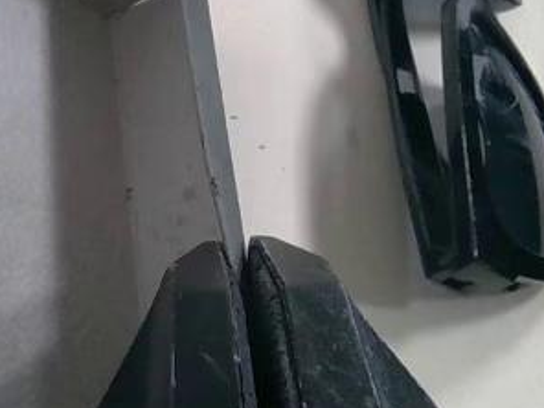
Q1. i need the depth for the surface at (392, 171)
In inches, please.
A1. approx. 7in

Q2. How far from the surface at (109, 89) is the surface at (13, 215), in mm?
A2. approx. 44mm

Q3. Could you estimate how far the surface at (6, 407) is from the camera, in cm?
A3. approx. 9cm

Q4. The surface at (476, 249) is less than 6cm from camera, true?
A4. nope

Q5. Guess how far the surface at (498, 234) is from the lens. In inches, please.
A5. approx. 6in

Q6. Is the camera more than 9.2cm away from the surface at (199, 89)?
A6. yep

